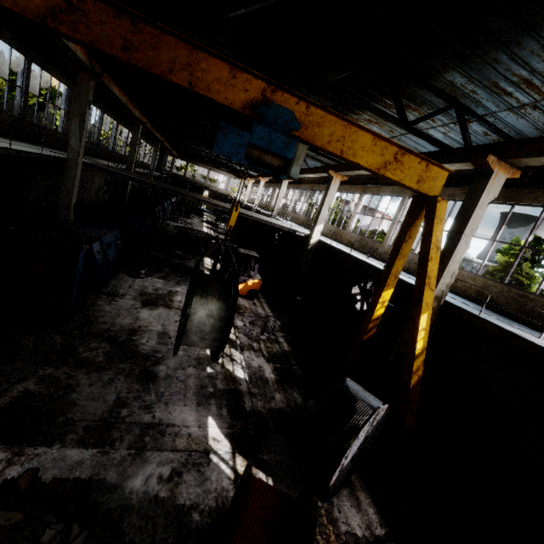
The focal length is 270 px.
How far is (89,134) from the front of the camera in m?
41.8

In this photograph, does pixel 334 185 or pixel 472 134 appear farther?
pixel 334 185

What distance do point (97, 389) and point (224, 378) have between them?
3095mm

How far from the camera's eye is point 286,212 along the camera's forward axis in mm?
31125

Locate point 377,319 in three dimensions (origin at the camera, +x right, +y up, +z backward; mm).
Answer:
(3234, -1442, -8312)

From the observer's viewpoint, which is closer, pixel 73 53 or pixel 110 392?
pixel 110 392

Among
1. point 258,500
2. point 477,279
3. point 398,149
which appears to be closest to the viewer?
point 258,500

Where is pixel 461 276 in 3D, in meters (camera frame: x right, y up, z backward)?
(7.06, -0.17, -10.15)

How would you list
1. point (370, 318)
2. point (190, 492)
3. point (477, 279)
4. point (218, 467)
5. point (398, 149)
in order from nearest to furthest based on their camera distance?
point (190, 492) < point (218, 467) < point (398, 149) < point (370, 318) < point (477, 279)

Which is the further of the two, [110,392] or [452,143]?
[452,143]

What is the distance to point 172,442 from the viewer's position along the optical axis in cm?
542

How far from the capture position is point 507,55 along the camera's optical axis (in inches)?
233

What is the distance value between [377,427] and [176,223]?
27.7 meters

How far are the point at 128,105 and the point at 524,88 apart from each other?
1907 centimetres

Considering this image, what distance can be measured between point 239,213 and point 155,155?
1999cm

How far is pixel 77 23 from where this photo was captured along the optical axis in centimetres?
417

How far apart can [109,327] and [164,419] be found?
3864 millimetres

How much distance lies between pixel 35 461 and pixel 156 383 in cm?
258

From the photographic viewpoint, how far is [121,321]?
8.76 m

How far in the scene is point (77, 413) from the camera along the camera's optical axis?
535 centimetres

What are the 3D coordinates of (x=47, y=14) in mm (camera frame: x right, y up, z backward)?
(-3358, 3840, -4062)

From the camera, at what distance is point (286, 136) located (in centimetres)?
509

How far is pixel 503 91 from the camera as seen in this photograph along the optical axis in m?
7.01
